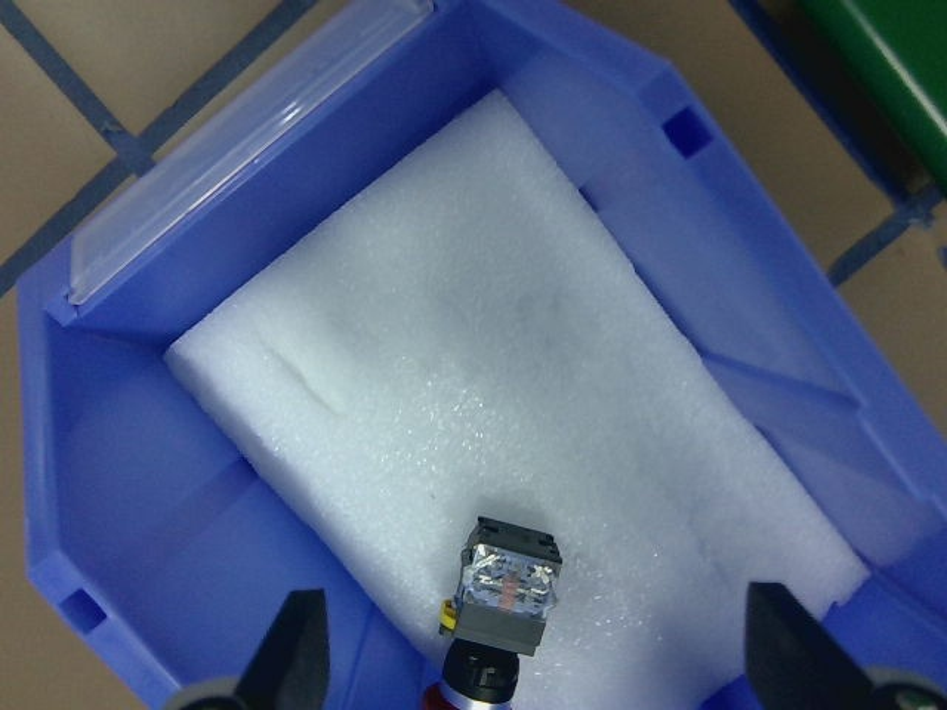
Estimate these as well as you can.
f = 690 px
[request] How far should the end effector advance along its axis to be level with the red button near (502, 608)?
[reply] 8.9 cm.
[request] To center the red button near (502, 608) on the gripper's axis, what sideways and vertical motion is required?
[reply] Left: 0.4 cm and down: 4.6 cm.
